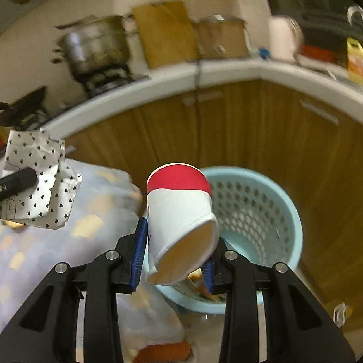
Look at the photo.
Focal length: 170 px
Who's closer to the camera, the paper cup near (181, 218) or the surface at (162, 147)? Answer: The paper cup near (181, 218) is closer.
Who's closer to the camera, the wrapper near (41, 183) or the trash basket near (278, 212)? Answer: The wrapper is closer.
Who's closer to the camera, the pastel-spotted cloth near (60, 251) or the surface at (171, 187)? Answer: The surface at (171, 187) is closer.
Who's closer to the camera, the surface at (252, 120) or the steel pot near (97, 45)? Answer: The steel pot near (97, 45) is closer.
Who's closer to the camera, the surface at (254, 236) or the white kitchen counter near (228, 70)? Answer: The surface at (254, 236) is closer.
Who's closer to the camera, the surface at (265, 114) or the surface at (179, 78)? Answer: The surface at (179, 78) is closer.
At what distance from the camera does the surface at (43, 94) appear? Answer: Roughly 0.492 meters from the viewpoint.
